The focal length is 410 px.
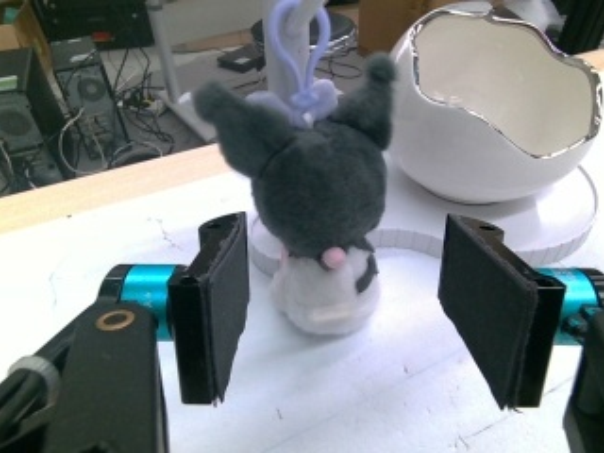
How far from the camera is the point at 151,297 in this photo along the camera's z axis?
3.07 inches

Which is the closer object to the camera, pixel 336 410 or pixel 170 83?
pixel 336 410

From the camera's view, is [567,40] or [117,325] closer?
[117,325]

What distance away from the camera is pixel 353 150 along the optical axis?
16.8cm

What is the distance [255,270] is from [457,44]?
20.7 cm

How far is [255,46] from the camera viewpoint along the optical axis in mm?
2249

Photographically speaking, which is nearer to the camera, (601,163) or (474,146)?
(474,146)

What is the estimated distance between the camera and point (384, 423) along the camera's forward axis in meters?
0.182

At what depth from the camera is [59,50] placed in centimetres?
143.5

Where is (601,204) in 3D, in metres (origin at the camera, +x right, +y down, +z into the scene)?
(0.216, -0.016, 0.291)

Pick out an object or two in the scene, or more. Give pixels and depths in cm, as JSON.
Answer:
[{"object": "white egg-shaped bowl", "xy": [499, 104], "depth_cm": 30.0}, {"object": "grey plush toy", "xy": [321, 201], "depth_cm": 16.5}]

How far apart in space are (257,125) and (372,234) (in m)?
0.124

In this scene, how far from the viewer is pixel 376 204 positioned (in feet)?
0.579

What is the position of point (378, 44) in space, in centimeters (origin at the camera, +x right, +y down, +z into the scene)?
(38.7, -92.4, 206.8)

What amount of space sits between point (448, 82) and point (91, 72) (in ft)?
4.554

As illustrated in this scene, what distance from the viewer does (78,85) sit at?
136.5 cm

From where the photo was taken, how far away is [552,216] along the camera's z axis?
0.864 feet

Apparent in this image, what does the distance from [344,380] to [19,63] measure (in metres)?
1.557
